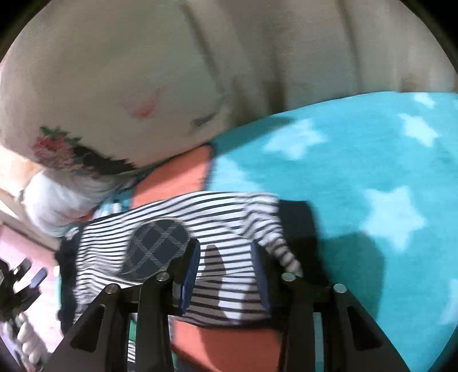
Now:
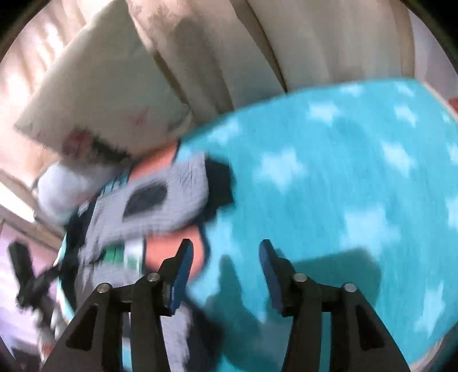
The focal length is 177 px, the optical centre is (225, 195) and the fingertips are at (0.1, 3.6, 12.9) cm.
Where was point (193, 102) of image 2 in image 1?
[238, 84]
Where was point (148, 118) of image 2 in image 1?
[160, 108]
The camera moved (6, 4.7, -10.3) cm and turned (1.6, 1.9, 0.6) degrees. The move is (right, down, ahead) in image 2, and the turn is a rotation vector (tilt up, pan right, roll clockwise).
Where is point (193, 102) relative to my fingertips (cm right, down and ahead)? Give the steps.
Same point in image 1: (238, 84)
Lens distortion: too large to triangulate
Estimated depth: about 27.2 cm
Right of the camera: about -5.6 cm
Down from the camera: about -16.3 cm
Offset = (right, down, depth) - fingertips = (-5.6, -16.3, 27.2) - (0.1, 3.6, 12.9) = (-5.7, -19.9, 14.3) cm
Is that point where the fingertips would close? no
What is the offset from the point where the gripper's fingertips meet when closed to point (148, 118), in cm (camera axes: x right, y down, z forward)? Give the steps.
Same point in image 1: (160, 108)
Lens distortion: too large to triangulate
Estimated depth: about 24.5 cm
Right of the camera: about -12.5 cm
Down from the camera: about -12.4 cm
Offset = (right, down, depth) - fingertips = (-12.5, -12.4, 24.5) - (0.1, 3.6, 12.9) = (-12.6, -16.0, 11.6) cm
Is that point where the fingertips would close? no
